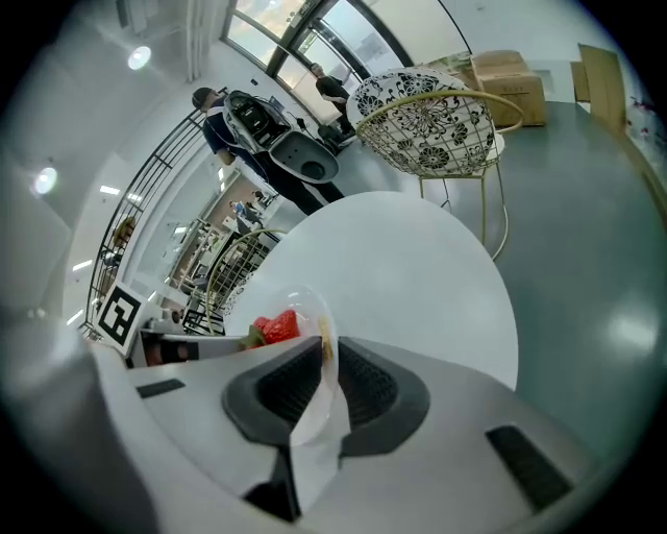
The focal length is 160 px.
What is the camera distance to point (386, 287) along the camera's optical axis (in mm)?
139

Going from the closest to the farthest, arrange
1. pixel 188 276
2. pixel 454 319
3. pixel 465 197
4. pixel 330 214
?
pixel 454 319 → pixel 330 214 → pixel 465 197 → pixel 188 276

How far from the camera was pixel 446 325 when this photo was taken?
0.090m

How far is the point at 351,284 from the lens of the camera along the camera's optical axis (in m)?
0.169

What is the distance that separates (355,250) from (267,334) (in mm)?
135

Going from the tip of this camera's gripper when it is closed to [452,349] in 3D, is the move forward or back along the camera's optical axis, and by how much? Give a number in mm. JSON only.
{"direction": "back", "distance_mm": 27}

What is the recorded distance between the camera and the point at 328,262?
21.8cm

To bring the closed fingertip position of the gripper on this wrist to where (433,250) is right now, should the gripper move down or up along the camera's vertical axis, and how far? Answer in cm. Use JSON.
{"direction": "up", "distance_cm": 6.4}

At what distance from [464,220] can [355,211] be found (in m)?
0.884

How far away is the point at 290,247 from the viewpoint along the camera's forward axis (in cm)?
33.4

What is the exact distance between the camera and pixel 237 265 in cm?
179.9

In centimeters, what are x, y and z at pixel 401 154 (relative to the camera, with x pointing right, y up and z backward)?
(21.4, 33.7, -41.0)

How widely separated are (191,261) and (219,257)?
127.04 inches

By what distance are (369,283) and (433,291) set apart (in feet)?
0.201

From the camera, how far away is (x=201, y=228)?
3471 mm

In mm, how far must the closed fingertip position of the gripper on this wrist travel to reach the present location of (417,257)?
105

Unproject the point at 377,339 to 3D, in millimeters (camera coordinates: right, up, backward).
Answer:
(36, -62, -118)

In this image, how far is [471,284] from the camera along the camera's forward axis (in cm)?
9.1

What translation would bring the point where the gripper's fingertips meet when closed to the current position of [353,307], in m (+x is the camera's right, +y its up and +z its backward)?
(0.027, 0.010, -0.044)

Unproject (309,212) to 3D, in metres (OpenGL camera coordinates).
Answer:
(-0.200, 0.426, -1.272)

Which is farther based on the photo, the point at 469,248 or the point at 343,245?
the point at 343,245

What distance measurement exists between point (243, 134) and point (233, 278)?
1.570m

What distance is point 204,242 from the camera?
3479 millimetres

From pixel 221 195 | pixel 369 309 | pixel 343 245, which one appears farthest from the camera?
pixel 221 195

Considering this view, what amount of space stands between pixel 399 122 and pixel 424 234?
13.72 inches

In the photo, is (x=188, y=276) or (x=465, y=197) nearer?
(x=465, y=197)
